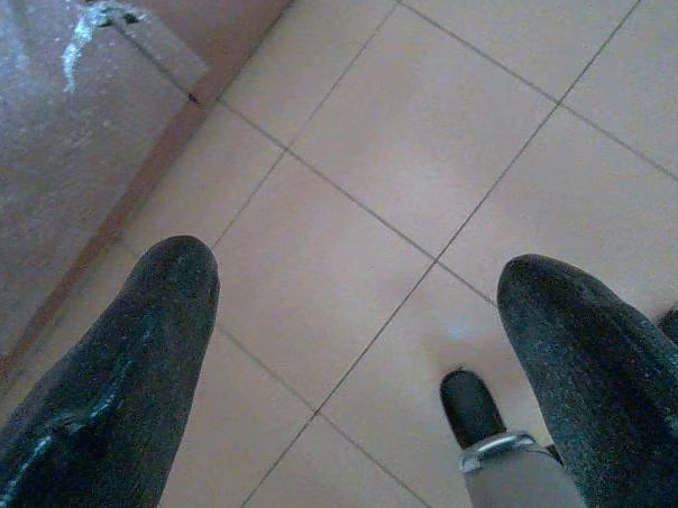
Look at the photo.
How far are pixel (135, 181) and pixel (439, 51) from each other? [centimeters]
49.1 centimeters.

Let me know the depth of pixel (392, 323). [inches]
26.8 inches.

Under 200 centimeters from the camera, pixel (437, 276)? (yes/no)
Yes.

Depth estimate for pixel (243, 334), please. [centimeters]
72.2 centimeters.

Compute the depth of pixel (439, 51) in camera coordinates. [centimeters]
70.2 centimeters.

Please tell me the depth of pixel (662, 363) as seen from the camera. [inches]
2.4 inches.

